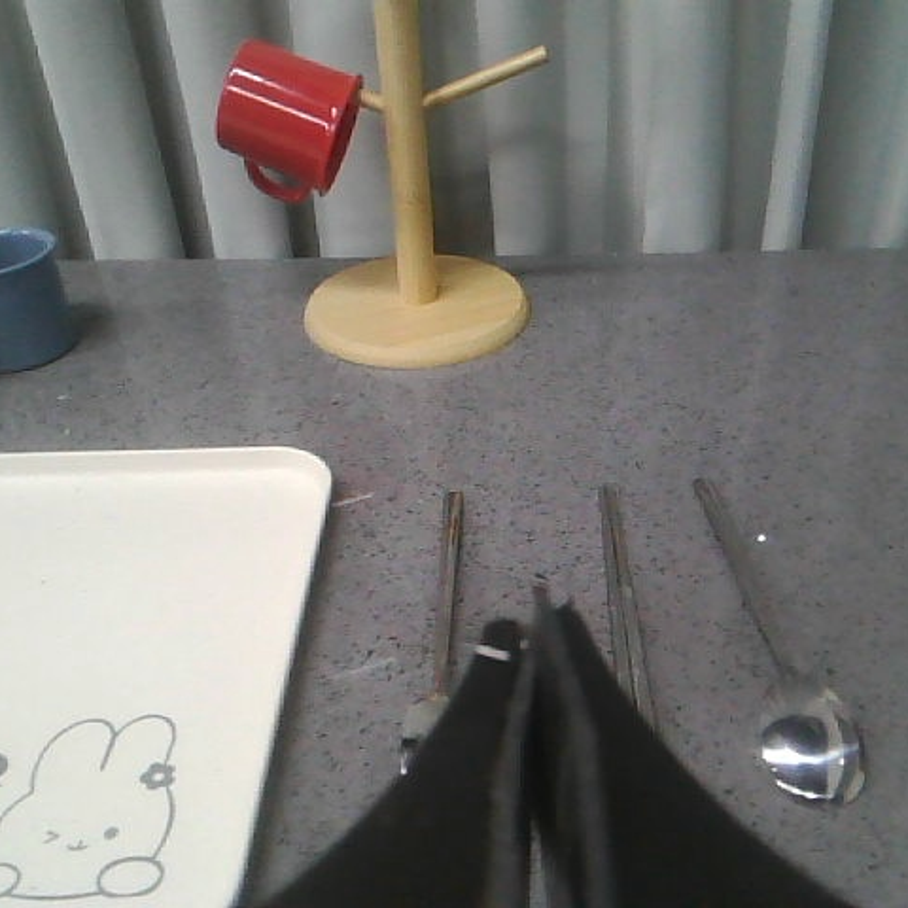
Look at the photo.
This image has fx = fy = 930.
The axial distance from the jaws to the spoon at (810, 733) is 187 millimeters.
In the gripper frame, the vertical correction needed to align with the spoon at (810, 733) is 153 millimeters down.
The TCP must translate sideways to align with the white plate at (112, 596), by 182 millimeters left.
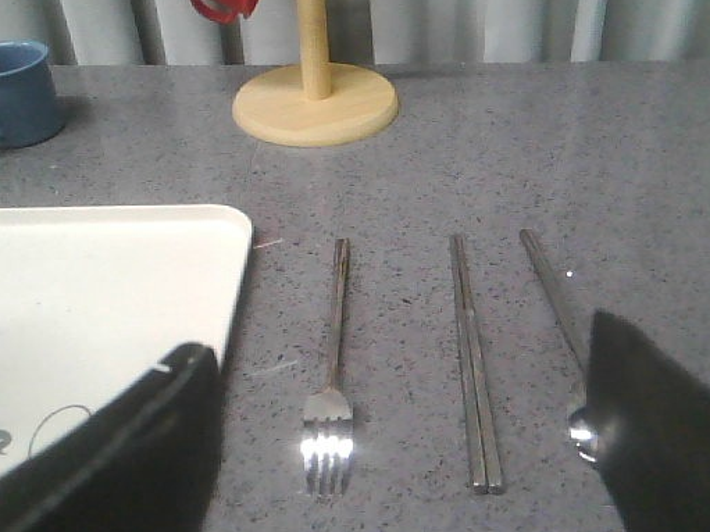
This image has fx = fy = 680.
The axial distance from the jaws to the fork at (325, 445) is 170 millimeters.
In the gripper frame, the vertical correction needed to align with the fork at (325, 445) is 156 millimeters down.
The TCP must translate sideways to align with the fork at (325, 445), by 37 millimeters left.
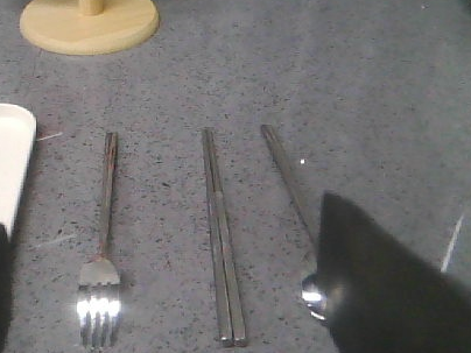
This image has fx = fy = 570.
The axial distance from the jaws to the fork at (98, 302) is 171 millimeters.
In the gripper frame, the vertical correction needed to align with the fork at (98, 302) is 154 millimeters down.
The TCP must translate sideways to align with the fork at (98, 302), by 37 millimeters left.
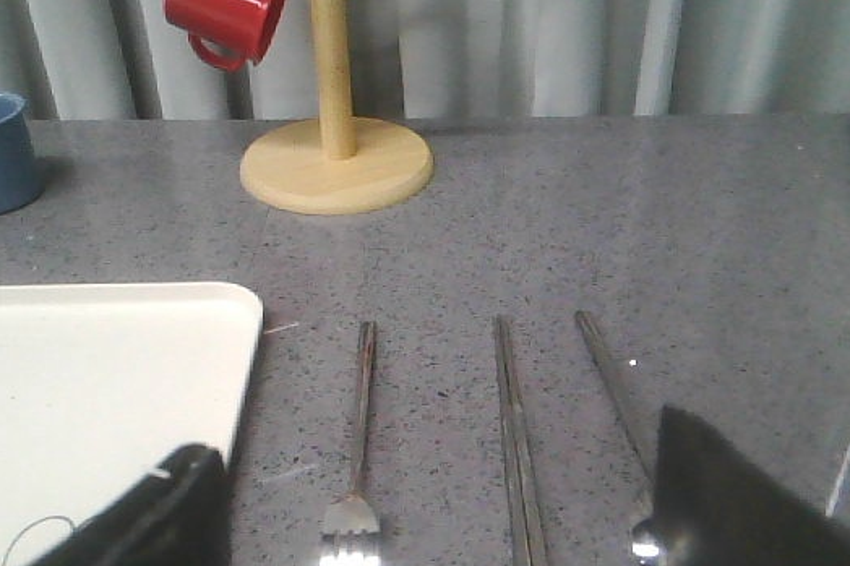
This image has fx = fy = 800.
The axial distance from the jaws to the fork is 170 millimeters.
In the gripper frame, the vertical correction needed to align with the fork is 155 millimeters down.
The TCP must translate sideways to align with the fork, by 37 millimeters left.
